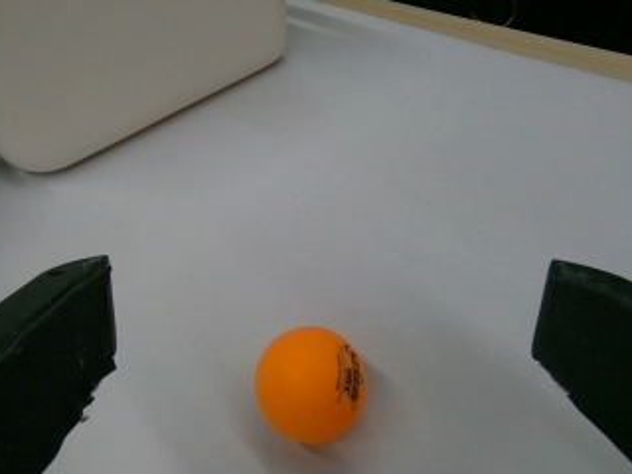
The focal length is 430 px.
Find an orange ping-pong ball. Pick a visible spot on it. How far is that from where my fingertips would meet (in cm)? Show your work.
Where the fingertips would meet: pixel (313, 261), depth ≈ 11.2 cm
Orange ping-pong ball: pixel (311, 386), depth ≈ 13.8 cm
Ahead = object depth − fingertip depth = 13.8 − 11.2 = 2.6 cm
Right of the fingertips ≈ 0.1 cm
Down from the fingertips ≈ 4.2 cm
Total distance = √(ahead² + right² + down²) = √(2.6² + 0.1² + 4.2²) = 4.9 cm
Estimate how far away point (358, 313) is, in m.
0.195
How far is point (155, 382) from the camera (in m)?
0.182
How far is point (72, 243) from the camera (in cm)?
24.5
